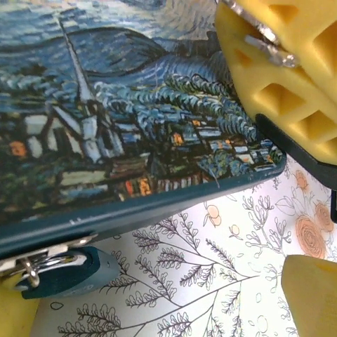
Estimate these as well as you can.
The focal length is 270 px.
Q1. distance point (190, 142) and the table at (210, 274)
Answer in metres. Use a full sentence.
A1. As the crow flies, point (190, 142) to the table at (210, 274) is 0.105 metres.

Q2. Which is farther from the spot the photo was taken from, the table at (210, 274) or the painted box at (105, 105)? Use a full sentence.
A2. Of the two, the table at (210, 274) and the painted box at (105, 105), the farther is the table.

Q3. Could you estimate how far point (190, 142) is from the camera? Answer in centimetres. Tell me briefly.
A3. The camera is separated from point (190, 142) by 7.2 centimetres.

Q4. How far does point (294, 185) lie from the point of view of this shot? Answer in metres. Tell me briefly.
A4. Along the camera's viewing axis, point (294, 185) is 0.246 metres out.

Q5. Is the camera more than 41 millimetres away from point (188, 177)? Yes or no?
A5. yes

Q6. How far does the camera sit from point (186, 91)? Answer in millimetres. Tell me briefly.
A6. Along the camera's viewing axis, point (186, 91) is 78 millimetres out.

